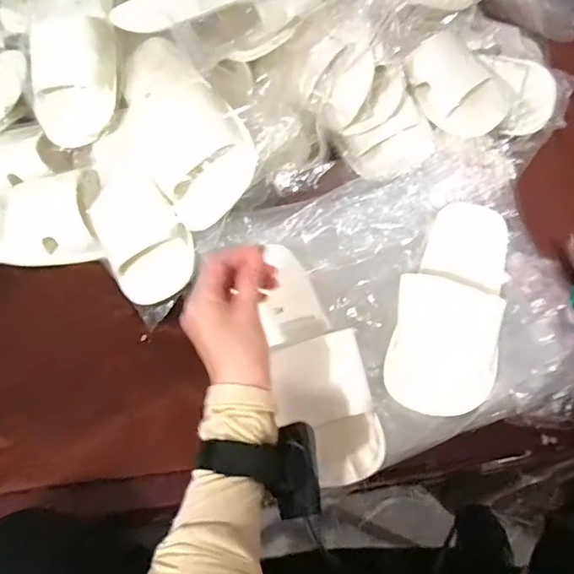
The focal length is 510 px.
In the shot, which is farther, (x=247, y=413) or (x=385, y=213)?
(x=385, y=213)

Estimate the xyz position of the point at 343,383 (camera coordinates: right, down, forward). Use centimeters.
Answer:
(5.6, 9.5, 50.0)

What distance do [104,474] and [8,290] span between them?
0.791ft

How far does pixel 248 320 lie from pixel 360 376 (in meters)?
0.168

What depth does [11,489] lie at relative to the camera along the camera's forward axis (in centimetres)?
48.6

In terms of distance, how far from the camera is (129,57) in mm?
601

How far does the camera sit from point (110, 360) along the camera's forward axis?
0.556 meters

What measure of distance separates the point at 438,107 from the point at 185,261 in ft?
1.281

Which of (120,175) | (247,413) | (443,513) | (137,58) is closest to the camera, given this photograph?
(247,413)

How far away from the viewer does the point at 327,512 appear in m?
1.186

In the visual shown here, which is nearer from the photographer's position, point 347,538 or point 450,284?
point 450,284

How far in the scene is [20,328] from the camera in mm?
565

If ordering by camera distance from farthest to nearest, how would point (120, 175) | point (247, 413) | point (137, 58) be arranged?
1. point (137, 58)
2. point (120, 175)
3. point (247, 413)

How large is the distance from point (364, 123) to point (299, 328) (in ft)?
0.909

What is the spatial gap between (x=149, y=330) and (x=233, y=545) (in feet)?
0.944

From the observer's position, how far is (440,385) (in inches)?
21.03

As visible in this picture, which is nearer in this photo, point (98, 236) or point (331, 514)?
point (98, 236)

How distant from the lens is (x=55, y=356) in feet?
1.824

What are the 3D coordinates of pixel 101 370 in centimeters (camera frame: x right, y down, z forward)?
(-20.0, 9.1, 55.1)

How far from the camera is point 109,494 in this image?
19.71 inches

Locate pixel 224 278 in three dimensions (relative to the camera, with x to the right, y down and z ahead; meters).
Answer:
(-0.049, -0.007, 0.403)

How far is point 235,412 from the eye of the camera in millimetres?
372

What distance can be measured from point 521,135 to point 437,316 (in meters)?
0.350
